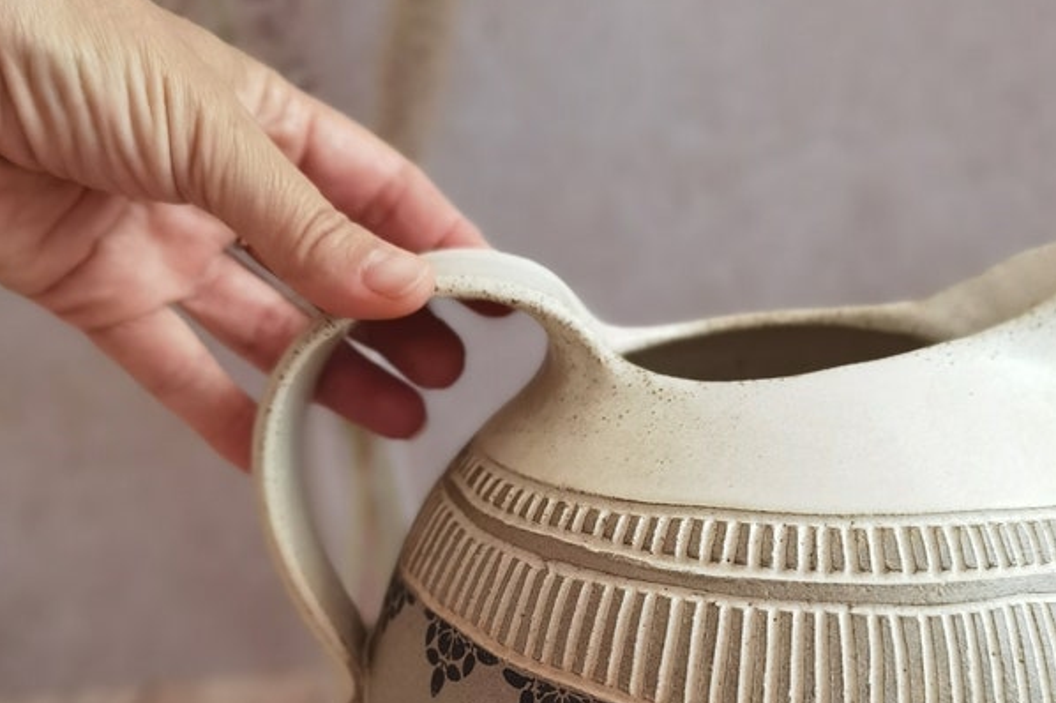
Which of the spot at pixel (57, 16) and the spot at pixel (73, 488) is at the greater distance from the camera? the spot at pixel (73, 488)
Distance of the round ceramic pitcher seen at (772, 654) relative to the pitcher handle seen at (297, 398)? ~11.7 centimeters
Estimate the distance from the camera to the round ceramic pitcher seen at (772, 654). ~42.1 centimeters
Judging by depth only, is the spot at pixel (927, 682) nearer to the viewer than the spot at pixel (906, 260)? yes
how far is it the spot at pixel (927, 682) to the spot at pixel (906, 260) ~36.7 centimeters
Estimate the true distance between the spot at pixel (73, 488) and the spot at pixel (57, 16). ~35.8 centimeters
